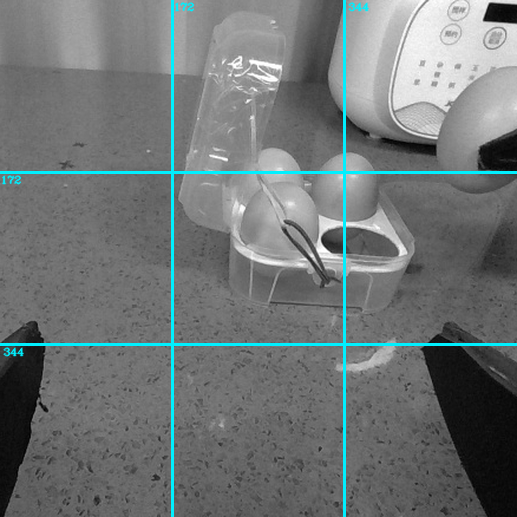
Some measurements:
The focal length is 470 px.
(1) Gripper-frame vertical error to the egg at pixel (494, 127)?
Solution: 0.6cm up
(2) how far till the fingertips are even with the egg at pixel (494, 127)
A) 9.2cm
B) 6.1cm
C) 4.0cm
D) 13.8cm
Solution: D
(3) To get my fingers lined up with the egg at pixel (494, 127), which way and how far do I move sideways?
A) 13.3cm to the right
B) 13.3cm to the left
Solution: A
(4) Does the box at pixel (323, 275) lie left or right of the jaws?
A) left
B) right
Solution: B
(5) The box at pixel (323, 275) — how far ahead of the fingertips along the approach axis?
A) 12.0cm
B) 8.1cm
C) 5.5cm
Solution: A
